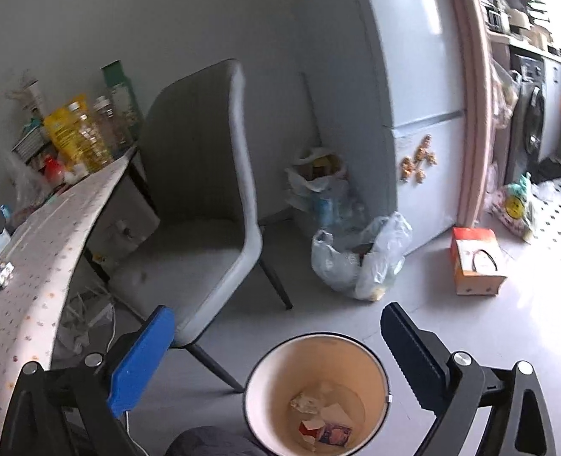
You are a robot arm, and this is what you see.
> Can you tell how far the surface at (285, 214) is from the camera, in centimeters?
The depth is 140.1 cm.
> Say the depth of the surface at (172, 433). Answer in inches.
I'd estimate 25.6 in.
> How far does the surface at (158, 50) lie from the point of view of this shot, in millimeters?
Depth: 804 mm.
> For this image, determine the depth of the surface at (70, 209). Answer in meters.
About 0.422 m from the camera.
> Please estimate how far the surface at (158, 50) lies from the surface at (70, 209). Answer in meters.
It's about 0.791 m.
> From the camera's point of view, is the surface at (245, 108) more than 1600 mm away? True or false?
False
